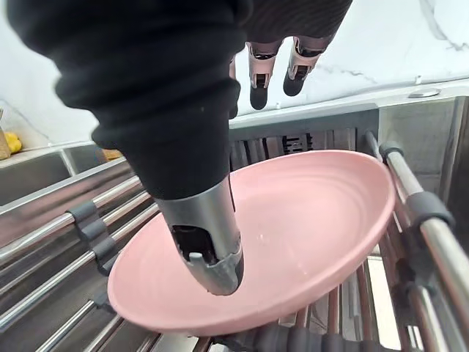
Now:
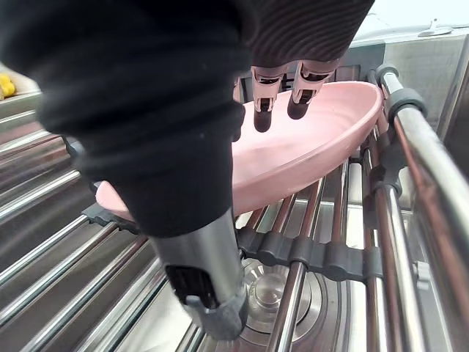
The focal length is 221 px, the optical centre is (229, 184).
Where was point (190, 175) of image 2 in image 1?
on the gripper
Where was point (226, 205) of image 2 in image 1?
on the gripper
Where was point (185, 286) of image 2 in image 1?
on the gripper
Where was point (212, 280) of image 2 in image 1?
moved
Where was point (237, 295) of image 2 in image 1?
moved
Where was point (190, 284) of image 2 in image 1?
on the gripper
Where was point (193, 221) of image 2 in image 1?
on the gripper
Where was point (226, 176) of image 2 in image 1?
on the gripper
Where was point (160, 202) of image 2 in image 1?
on the gripper
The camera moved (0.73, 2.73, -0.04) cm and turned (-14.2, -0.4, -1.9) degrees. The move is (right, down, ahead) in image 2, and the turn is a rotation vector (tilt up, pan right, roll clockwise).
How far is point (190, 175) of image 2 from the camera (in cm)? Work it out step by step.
In image 1: it moves with the camera, so can't triangulate
Depth: about 5.1 cm
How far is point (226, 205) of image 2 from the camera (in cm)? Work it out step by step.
In image 1: it moves with the camera, so can't triangulate
Depth: about 6.1 cm
